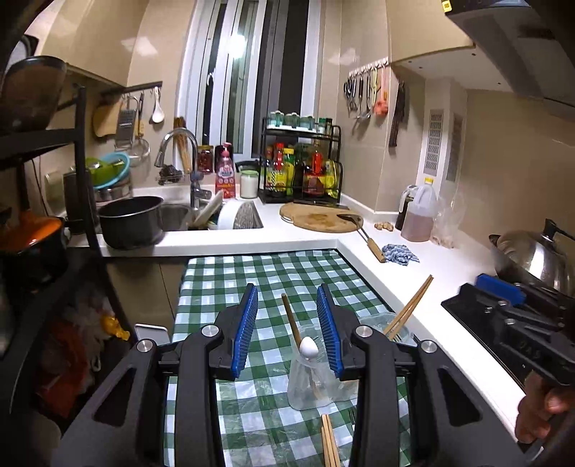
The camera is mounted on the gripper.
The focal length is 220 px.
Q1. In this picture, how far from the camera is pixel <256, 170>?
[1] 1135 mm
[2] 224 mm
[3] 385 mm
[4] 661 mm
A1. 1

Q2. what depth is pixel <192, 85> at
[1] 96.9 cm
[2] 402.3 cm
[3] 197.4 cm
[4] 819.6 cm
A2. 1

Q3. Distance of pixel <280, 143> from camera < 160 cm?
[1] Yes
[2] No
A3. 1

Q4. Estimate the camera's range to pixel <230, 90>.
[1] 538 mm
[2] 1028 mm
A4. 2

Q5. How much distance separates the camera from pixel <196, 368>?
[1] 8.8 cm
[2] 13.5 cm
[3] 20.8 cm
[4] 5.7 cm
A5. 4

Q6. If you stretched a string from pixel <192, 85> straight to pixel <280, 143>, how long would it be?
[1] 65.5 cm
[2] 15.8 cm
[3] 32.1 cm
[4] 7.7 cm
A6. 1

